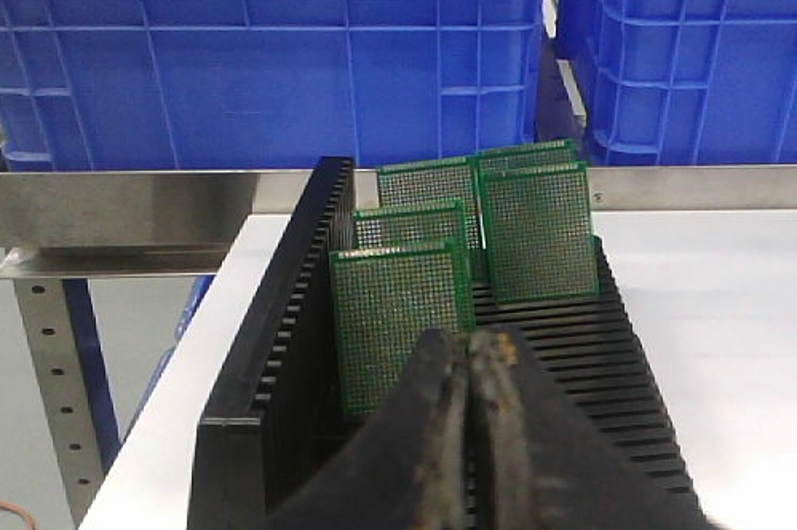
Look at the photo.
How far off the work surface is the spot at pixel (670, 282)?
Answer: 0.0cm
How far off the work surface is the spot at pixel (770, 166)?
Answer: 3.4cm
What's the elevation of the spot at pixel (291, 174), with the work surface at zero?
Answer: 3.2cm
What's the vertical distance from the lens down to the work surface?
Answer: 26.3cm
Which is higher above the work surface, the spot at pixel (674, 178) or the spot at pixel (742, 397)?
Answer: the spot at pixel (674, 178)
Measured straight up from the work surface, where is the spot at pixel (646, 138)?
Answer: 5.6cm
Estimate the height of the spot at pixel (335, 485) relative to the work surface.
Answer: 20.7cm
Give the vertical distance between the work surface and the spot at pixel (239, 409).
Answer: 9.6cm
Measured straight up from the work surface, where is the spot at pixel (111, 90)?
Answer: 10.1cm
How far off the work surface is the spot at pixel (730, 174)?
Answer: 2.8cm
